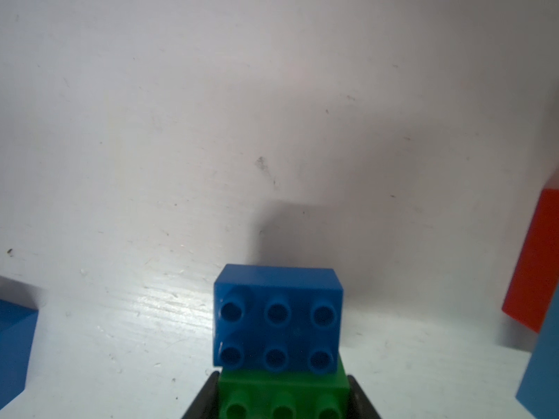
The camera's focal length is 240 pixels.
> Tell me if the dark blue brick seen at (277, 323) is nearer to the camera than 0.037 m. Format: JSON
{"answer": false}
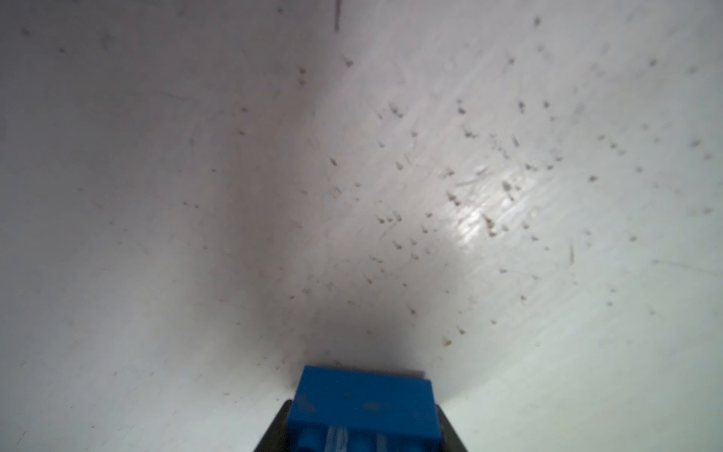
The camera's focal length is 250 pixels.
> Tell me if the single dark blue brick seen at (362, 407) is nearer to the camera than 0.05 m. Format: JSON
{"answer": false}
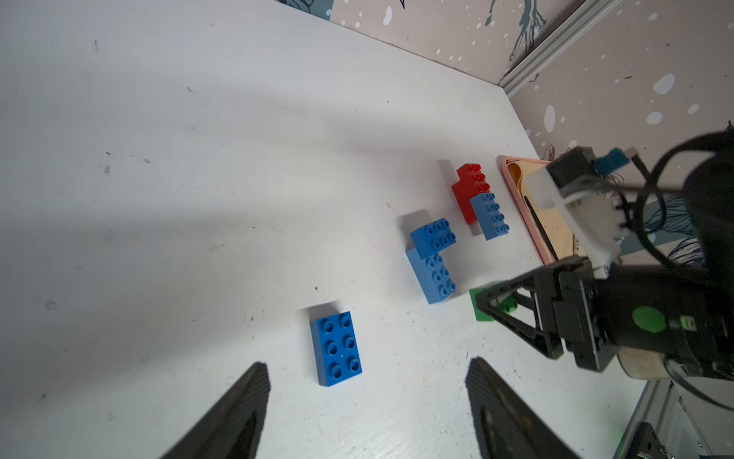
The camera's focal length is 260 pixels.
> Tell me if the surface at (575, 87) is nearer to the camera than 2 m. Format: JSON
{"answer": true}
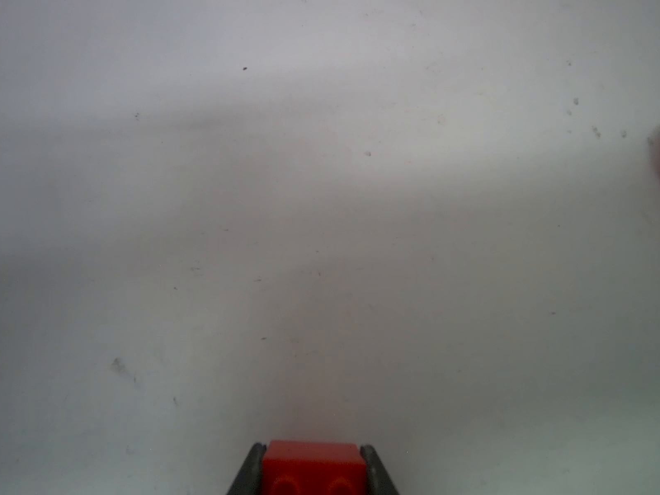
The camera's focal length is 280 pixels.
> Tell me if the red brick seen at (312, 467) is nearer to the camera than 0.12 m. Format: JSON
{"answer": true}
